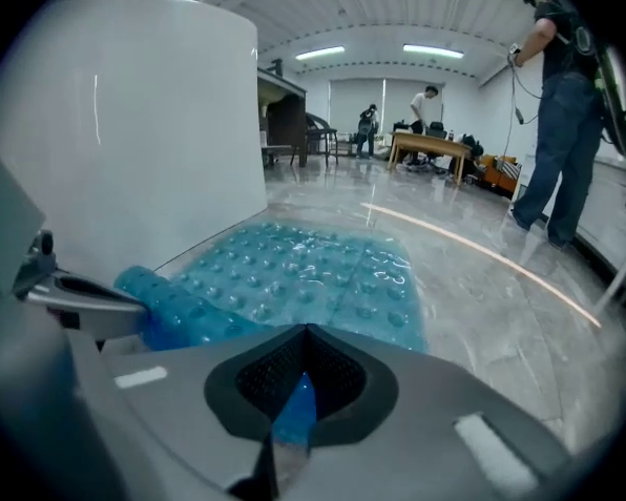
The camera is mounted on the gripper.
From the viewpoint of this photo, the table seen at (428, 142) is 131 cm away.
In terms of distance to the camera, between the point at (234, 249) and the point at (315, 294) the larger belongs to the point at (234, 249).
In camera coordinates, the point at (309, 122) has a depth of 135 cm.
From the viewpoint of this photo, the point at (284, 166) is 153 cm away.
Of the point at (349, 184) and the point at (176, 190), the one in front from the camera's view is the point at (176, 190).
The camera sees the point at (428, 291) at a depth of 22 cm.
